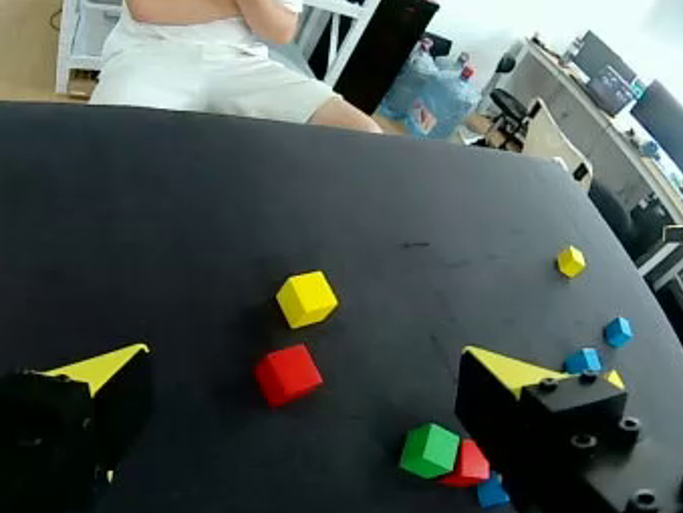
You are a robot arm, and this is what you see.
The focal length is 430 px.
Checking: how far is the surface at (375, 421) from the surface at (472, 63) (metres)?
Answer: Approximately 2.78 m
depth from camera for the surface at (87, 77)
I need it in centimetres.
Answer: Approximately 135 cm
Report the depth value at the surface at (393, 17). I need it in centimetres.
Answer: Approximately 165 cm
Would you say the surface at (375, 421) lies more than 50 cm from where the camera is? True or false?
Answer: False
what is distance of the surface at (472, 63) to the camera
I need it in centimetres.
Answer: Approximately 254 cm
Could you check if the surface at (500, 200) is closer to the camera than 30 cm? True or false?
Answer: False
